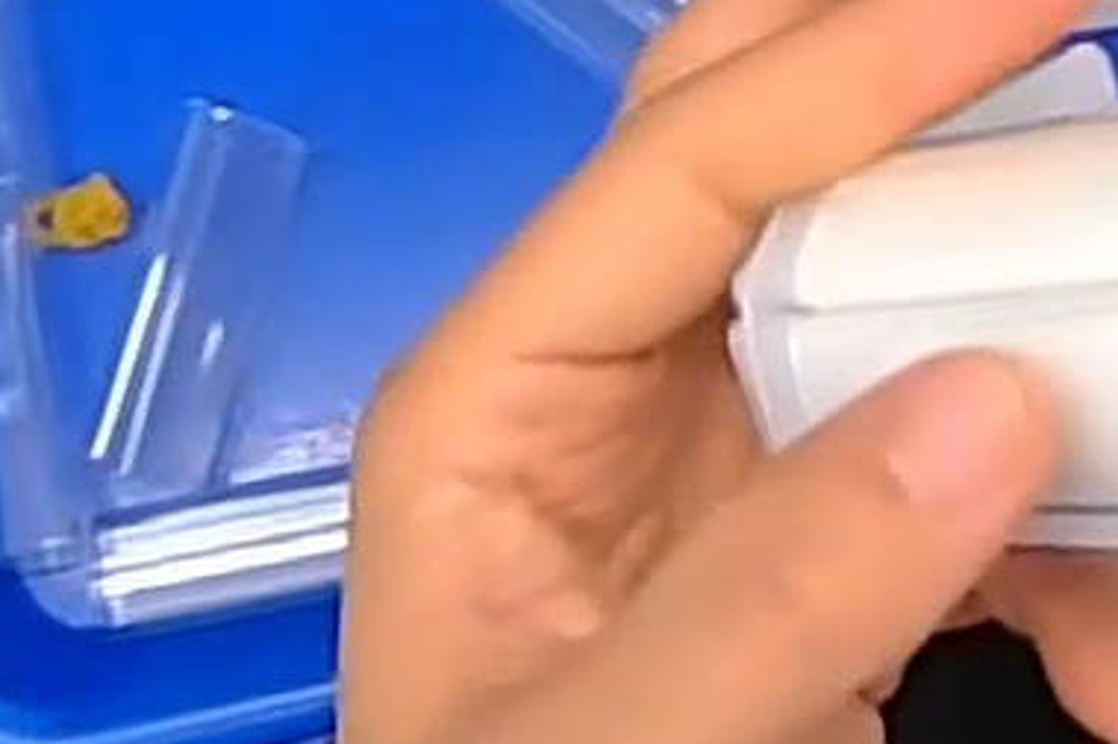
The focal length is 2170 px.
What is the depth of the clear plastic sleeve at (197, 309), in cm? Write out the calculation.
Edge pixels: (251, 117), (143, 508)
Actual size ≈ 6.1 cm
Size in pixels = √((251 − 143)² + (508 − 117)²) = 406 px
Distance = focal length × actual size ÷ size in pixels = 2170 × 6.1 ÷ 406 = 32.6 cm
